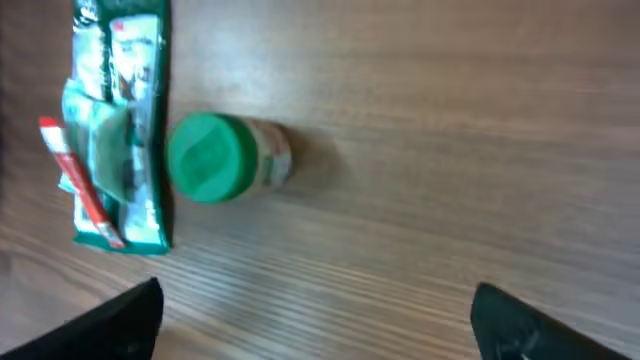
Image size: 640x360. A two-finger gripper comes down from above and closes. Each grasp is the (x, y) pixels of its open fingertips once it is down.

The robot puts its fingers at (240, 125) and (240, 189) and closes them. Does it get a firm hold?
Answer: No

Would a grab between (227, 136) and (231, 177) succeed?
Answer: No

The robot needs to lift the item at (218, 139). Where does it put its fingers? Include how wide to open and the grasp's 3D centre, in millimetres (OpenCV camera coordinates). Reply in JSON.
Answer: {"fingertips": [[225, 103], [233, 209]], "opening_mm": 83, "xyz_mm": [-69, -18, 255]}

